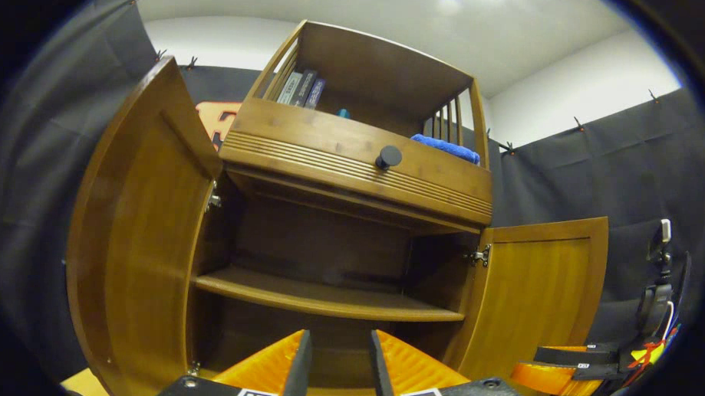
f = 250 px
Between pixel <207, 67> and pixel <224, 204>, which is further from where the shot was taken?
pixel <207, 67>
I need to know which of pixel <282, 368> and pixel <248, 306> is farther from the camera.
pixel <248, 306>
Quick check: how far is pixel <207, 67> from pixel <224, 204>? (in centimeters) Roughly is fine. Digits only.
97
